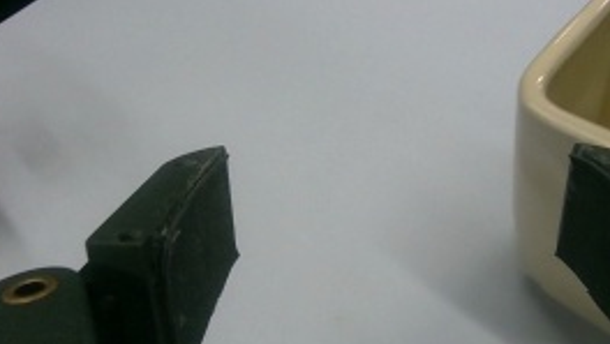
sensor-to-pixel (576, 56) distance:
14.9 cm
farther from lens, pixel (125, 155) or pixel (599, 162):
pixel (125, 155)
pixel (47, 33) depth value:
49.2 cm
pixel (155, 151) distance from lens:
34.1 cm
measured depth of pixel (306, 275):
24.2 cm
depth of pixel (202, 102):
35.8 cm
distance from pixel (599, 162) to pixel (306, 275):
17.1 cm
